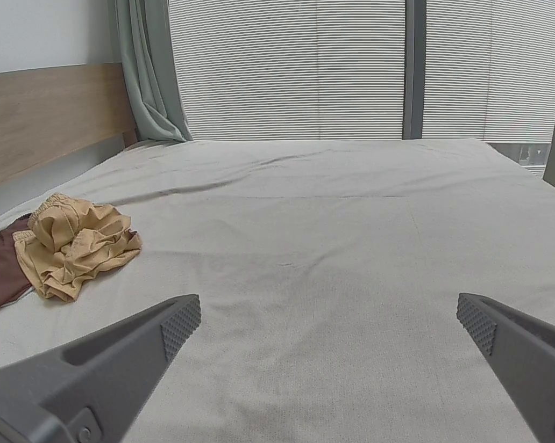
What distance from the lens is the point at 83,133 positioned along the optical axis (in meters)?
1.201

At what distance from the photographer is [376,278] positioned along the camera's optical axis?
0.491 m

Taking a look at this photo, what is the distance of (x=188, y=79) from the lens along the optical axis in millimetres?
1442

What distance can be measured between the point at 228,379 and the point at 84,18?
66.24 inches

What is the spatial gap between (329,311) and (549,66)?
1.802 metres

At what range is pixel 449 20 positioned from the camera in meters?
0.986

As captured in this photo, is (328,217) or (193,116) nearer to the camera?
(328,217)

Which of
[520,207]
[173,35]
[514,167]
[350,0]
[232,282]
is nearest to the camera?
[232,282]

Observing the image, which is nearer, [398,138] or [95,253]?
[95,253]

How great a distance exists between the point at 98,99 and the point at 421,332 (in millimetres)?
1632

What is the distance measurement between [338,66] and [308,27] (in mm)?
267

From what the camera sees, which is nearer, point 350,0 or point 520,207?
point 520,207

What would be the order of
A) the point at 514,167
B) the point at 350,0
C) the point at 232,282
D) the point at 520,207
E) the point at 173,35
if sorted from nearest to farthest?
the point at 232,282, the point at 520,207, the point at 514,167, the point at 350,0, the point at 173,35

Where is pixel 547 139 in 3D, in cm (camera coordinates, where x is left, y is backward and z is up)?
(-162.0, -114.1, 41.1)

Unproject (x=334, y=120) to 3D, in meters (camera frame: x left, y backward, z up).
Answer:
(-0.310, -1.449, 0.558)

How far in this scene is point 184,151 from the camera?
1347mm

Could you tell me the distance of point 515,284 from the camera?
0.395m

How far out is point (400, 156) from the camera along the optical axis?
106.3 centimetres

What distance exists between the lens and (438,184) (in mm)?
791

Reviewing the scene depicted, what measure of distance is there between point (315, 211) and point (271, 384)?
1.521 ft

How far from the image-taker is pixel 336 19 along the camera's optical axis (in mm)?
1184

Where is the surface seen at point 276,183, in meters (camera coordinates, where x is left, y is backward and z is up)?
(0.006, -0.924, 0.125)

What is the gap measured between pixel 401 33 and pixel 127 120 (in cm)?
163.3
